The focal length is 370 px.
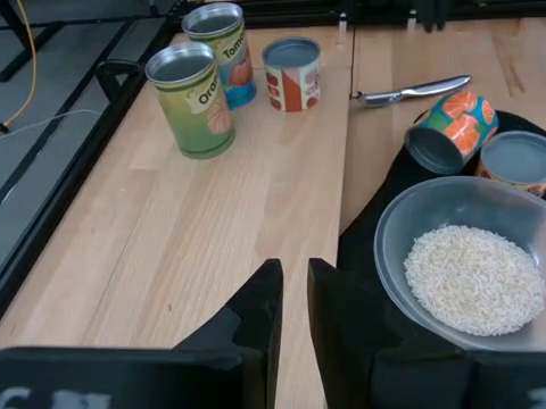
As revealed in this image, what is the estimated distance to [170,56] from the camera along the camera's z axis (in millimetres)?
361

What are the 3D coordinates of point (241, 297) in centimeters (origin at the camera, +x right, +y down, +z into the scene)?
(-0.7, 2.0, 7.8)

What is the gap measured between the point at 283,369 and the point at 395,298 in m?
0.095

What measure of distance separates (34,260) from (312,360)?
0.331m

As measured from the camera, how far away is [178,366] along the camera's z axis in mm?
35

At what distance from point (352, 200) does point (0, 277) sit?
38.5cm

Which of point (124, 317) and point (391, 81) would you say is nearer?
point (124, 317)

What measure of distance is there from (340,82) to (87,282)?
372 mm

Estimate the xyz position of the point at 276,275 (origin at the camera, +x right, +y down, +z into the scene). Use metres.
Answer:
(0.001, 0.018, 0.093)

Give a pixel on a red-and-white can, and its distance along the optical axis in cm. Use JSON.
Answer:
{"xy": [291, 74], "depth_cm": 39.2}

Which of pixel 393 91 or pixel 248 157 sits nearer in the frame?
pixel 248 157

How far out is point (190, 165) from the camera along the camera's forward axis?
404 millimetres

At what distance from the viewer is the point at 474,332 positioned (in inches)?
11.14

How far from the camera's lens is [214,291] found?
12.10 inches

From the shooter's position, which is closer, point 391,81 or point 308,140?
point 308,140

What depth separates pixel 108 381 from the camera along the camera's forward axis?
0.035 metres

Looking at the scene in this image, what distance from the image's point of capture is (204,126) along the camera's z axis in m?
0.376

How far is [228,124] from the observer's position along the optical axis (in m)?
0.402
